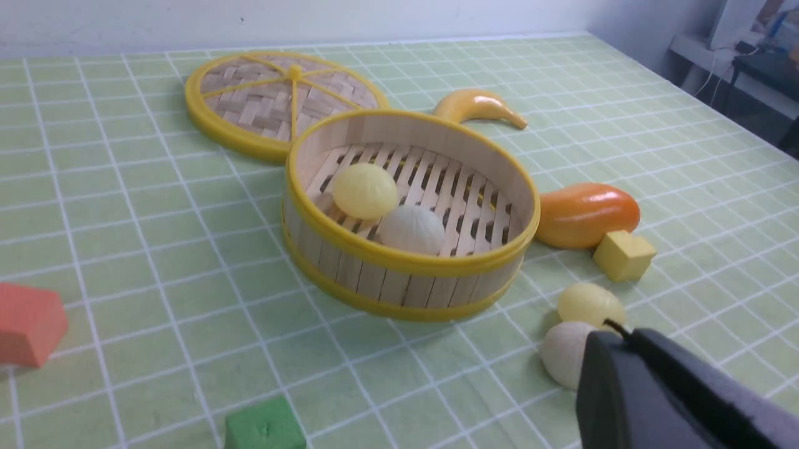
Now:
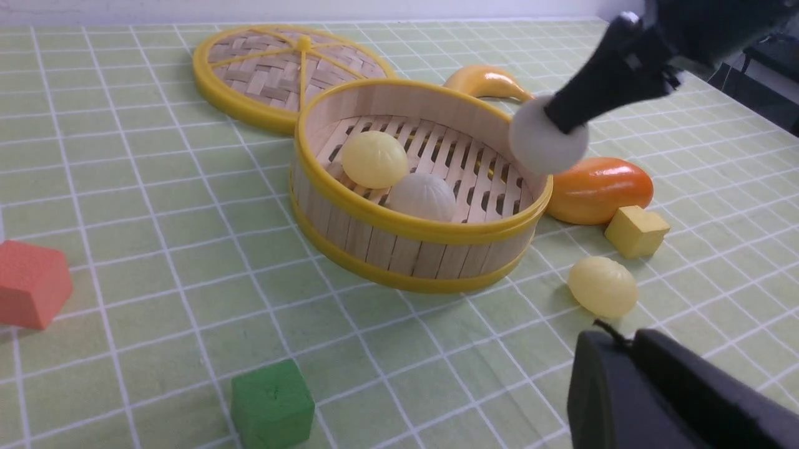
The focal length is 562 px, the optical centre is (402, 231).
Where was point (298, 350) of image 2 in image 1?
[290, 383]
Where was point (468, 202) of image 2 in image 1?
[457, 230]
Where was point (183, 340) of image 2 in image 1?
[177, 375]
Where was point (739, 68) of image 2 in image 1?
[728, 80]
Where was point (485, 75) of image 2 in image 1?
[475, 98]
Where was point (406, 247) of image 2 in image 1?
[396, 278]
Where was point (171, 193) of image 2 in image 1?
[164, 226]
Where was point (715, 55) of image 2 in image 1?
moved
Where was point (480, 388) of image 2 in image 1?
[470, 416]
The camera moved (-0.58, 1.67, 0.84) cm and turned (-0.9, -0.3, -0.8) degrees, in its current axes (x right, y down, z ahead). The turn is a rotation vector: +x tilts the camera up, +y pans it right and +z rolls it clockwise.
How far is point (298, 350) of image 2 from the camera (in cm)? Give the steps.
Same point in image 1: (290, 383)
Lens distortion: small
Without the rotation = (290, 383) rotated by (0.9, 0.3, 0.8) degrees = (291, 372)
Parallax in y = 372 - 350 = 22 px
Pixels from centre = 372 - 231 = 141 px
Depth = (focal length * move down - pixels from centre * move ahead) / parallax = (562 * 1.67 - 141 * 0.84) / 22 = (938.54 - 118.44) / 22 = 820.1 / 22 = 37.3 cm
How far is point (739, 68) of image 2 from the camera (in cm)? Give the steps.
Same point in image 1: (728, 80)
Lens distortion: small
Without the rotation = (728, 80) rotated by (0.9, 0.3, 0.8) degrees = (736, 75)
Parallax in y = 75 - 68 = 7 px, too small to triangulate
Estimated depth ≈ 120.0 cm
